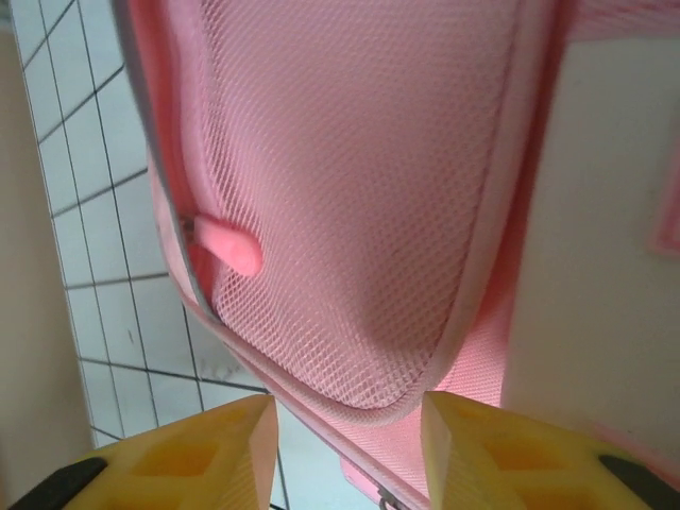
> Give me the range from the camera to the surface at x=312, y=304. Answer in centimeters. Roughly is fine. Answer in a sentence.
The range from the camera to the surface at x=312, y=304 is 12 centimeters.
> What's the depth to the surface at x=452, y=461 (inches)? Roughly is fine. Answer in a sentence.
The distance between the lens and the surface at x=452, y=461 is 3 inches.
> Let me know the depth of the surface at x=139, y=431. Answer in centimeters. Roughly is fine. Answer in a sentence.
The camera sees the surface at x=139, y=431 at a depth of 49 centimeters.
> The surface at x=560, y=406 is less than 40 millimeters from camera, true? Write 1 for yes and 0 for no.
0
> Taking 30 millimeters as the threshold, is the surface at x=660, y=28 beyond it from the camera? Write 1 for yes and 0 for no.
1
